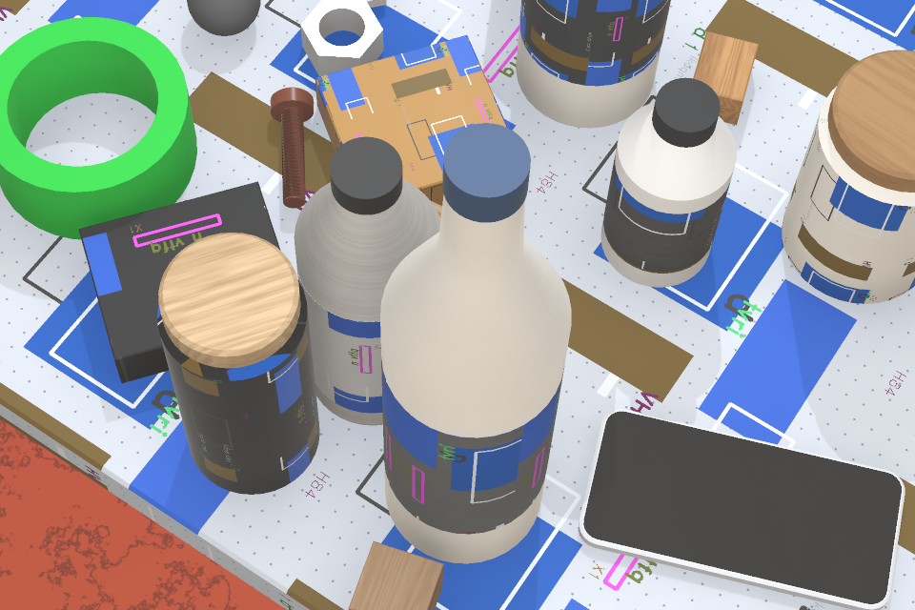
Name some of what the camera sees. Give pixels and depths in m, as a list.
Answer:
- bottle (355, 269): 0.799 m
- jar (240, 361): 0.777 m

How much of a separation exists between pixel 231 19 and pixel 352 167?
10.29 inches

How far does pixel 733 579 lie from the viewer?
888 millimetres

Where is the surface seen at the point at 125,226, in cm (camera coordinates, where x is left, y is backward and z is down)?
(16.6, -94.2, -3.9)

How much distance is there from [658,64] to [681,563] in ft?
0.951

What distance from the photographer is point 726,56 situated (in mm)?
1002

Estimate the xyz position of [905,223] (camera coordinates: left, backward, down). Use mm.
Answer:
(-211, -883, -38)

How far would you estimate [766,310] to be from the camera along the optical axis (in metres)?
0.960

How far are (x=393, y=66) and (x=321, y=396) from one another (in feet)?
0.612

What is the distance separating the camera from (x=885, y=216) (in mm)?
880

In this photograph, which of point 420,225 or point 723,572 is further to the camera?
point 723,572

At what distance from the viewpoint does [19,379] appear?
932 mm

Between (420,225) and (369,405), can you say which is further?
(369,405)

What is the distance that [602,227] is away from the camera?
38.09 inches

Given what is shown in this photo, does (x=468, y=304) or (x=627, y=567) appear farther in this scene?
(x=627, y=567)

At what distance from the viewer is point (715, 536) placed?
0.894 meters

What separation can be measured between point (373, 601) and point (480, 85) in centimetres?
28.9

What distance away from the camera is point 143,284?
0.927 m
